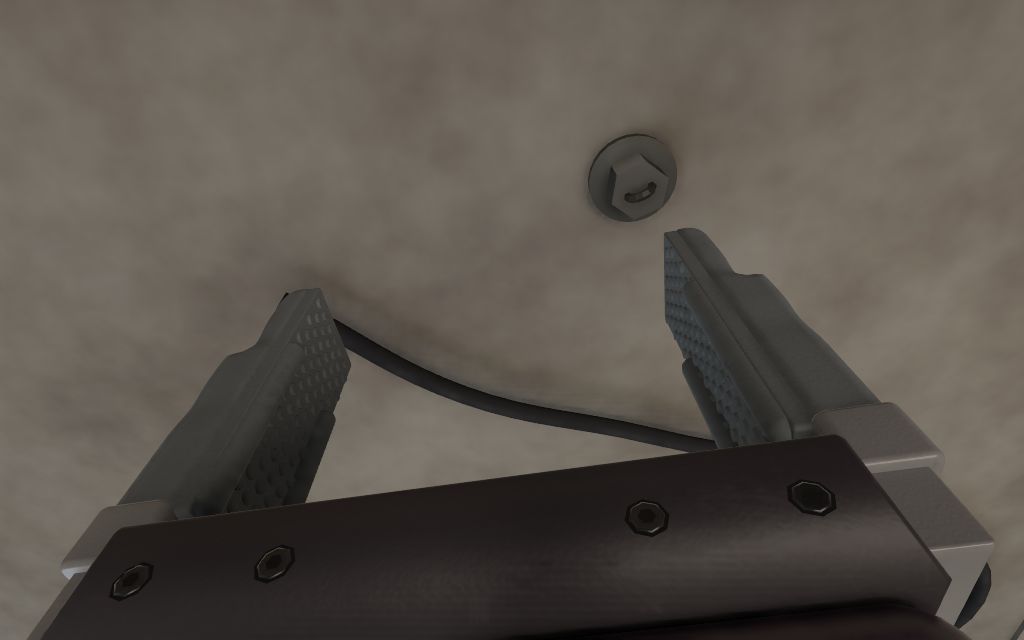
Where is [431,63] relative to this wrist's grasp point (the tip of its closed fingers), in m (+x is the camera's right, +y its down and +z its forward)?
(-0.062, -0.205, 0.284)

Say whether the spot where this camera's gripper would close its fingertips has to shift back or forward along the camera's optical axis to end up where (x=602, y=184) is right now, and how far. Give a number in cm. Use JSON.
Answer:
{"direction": "forward", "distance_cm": 33.4}

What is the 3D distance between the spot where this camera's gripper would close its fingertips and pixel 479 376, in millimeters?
469

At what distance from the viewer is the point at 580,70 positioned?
44.2 cm

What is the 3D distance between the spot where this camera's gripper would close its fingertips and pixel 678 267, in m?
0.05

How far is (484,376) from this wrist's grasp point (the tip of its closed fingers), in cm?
46.9

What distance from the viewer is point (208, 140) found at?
0.47 meters

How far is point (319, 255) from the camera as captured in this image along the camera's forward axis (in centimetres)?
52.9

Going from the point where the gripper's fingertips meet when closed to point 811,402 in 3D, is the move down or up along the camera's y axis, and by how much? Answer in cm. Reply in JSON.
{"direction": "down", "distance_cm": 1.8}

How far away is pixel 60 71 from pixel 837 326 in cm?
77.2

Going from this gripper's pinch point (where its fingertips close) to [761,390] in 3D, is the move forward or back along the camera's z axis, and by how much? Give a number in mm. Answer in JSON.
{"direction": "back", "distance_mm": 66}

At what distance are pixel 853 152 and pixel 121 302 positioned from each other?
28.77 inches

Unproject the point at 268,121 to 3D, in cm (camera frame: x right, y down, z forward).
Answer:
(-21.0, -17.1, 45.9)

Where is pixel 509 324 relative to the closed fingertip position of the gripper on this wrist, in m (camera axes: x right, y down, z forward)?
(0.002, 0.010, 0.425)

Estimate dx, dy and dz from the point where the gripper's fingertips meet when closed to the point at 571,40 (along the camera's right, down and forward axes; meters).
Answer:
(0.052, -0.220, 0.277)

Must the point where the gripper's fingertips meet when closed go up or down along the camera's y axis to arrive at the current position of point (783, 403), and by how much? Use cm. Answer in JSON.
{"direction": "down", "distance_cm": 1.8}

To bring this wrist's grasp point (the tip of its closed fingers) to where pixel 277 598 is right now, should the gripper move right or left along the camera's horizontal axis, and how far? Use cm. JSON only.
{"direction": "left", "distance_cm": 2.1}

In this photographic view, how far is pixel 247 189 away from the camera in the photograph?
1.611 ft

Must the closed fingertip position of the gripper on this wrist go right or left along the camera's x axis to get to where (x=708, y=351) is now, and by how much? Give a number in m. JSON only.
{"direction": "right", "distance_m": 0.047}
